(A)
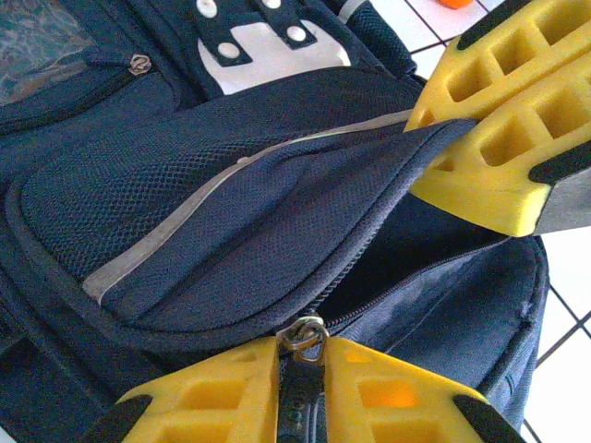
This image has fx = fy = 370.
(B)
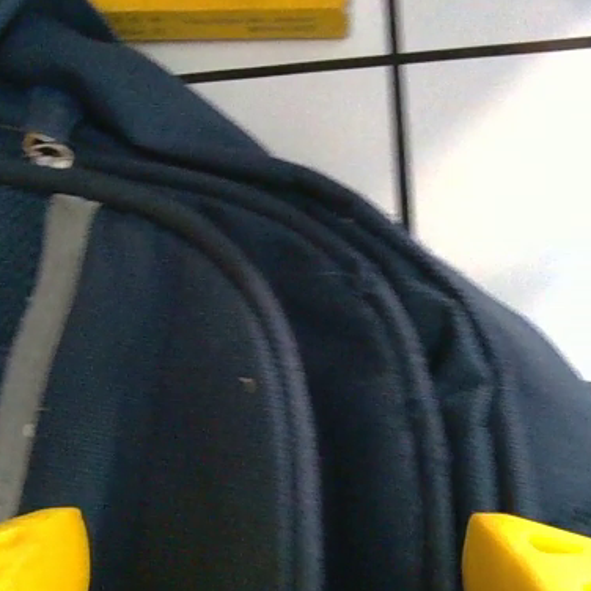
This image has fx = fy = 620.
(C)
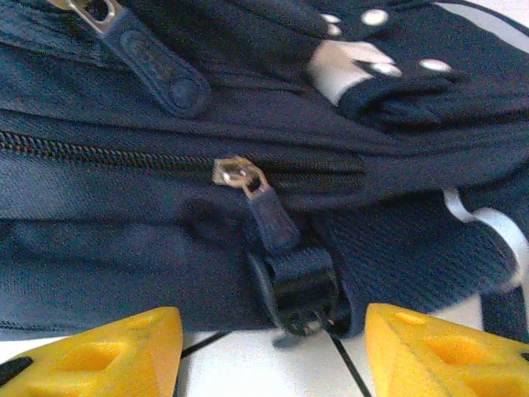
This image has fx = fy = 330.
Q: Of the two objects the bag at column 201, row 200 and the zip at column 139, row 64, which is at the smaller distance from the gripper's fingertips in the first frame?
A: the bag
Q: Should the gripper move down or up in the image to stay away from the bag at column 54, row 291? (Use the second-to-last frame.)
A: down
